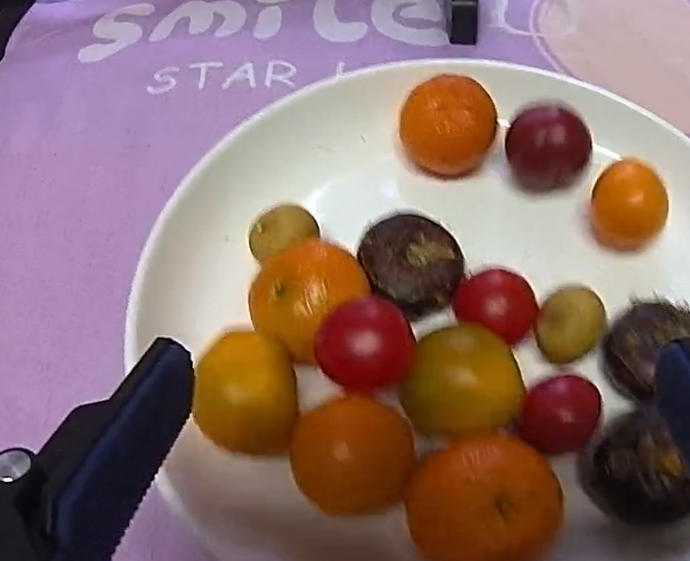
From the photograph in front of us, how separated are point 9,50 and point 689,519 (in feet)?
1.57

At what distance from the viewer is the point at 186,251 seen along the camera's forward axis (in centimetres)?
22.1

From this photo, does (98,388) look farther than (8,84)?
No

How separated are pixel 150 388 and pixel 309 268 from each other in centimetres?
9.6

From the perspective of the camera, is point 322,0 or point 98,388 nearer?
point 98,388

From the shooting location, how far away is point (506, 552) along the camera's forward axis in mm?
143

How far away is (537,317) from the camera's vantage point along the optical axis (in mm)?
197

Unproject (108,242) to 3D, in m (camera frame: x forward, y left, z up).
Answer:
(0.250, 0.108, 0.014)

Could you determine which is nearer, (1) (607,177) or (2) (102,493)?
(2) (102,493)

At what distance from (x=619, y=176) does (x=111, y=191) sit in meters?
0.23

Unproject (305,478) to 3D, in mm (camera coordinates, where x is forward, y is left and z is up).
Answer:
(167, 13, -59)

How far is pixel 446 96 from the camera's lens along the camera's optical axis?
9.34 inches

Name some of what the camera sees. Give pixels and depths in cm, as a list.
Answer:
- white plate (253, 151): 24.2 cm

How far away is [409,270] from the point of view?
20.7cm

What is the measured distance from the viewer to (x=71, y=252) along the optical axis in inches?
9.75

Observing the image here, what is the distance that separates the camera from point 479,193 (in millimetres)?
252

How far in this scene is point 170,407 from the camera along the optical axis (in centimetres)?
10.9

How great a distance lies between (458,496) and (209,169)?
158 millimetres
